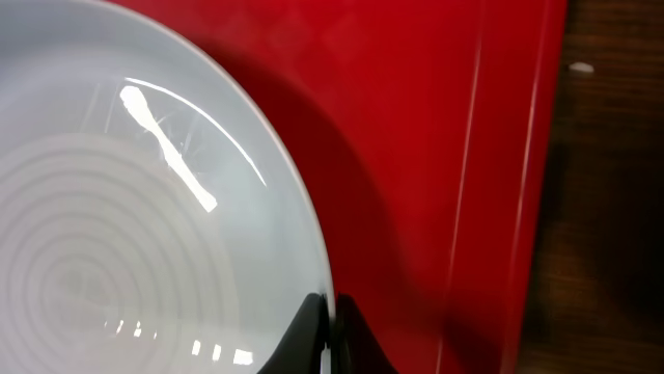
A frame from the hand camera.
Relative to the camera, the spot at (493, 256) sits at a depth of 9.7 cm.
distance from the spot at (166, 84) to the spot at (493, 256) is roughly 11.2 cm
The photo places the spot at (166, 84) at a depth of 10.5 cm.
